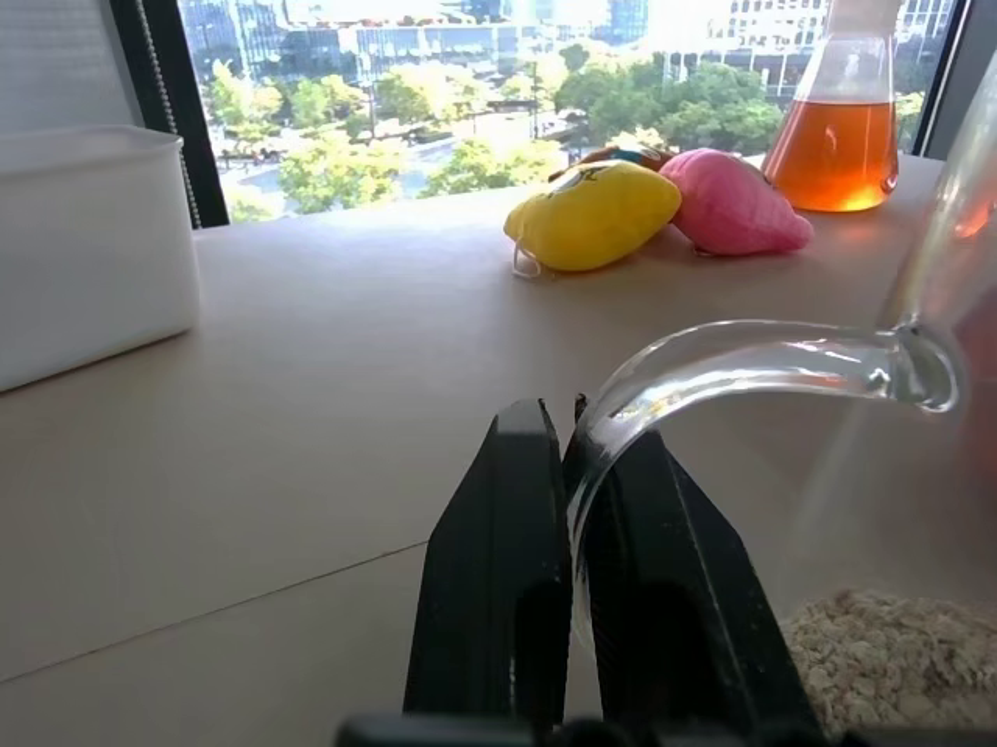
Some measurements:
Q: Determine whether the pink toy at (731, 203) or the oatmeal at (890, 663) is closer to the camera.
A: the oatmeal
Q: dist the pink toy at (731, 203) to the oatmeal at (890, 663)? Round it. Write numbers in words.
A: eleven inches
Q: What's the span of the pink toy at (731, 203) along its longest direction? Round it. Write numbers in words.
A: three inches
